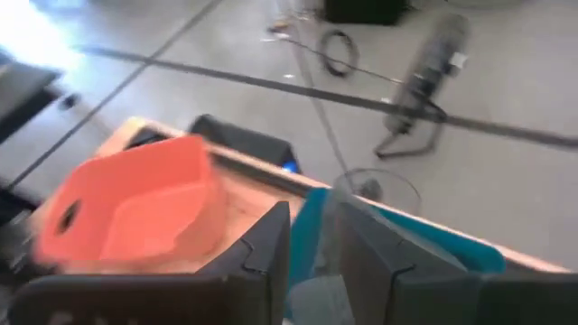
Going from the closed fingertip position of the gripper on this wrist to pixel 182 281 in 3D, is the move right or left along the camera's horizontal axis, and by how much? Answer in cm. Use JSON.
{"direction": "left", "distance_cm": 2.3}

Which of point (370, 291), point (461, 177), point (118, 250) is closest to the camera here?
point (370, 291)

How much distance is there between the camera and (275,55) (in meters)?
2.222

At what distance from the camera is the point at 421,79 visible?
1197 millimetres

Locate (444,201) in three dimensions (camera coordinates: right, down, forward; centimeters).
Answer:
(70.4, 16.6, 129.4)

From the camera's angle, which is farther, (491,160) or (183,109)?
(183,109)

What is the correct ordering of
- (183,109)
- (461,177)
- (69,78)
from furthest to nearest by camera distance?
(69,78)
(183,109)
(461,177)

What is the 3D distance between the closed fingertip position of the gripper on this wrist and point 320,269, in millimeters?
291

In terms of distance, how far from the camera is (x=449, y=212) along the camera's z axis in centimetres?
126.4

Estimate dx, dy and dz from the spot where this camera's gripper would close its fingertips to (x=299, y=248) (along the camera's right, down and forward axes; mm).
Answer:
(9, 105, 320)

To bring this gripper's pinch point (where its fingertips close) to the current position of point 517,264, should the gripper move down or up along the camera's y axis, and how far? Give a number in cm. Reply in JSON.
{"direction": "down", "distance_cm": 11.0}

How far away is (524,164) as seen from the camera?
4.311 ft

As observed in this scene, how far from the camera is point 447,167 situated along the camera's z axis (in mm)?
1387

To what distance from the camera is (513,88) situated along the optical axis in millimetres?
1560

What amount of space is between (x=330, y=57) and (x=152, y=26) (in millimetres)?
2106

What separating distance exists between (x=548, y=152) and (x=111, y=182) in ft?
5.628

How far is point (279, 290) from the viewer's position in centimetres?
7.4

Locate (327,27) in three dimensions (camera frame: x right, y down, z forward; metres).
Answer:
(0.320, -1.065, 2.271)

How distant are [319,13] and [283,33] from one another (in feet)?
1.154

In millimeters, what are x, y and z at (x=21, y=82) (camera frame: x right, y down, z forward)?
(-675, -209, 740)

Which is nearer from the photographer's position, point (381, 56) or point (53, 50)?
point (381, 56)

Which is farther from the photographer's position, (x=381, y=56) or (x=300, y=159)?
(x=381, y=56)

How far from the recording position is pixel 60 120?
7.913 ft

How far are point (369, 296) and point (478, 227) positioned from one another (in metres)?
1.389

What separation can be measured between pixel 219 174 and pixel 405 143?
3.913 feet

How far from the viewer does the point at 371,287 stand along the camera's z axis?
0.238 ft

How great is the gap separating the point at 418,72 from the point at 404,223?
1.045 meters
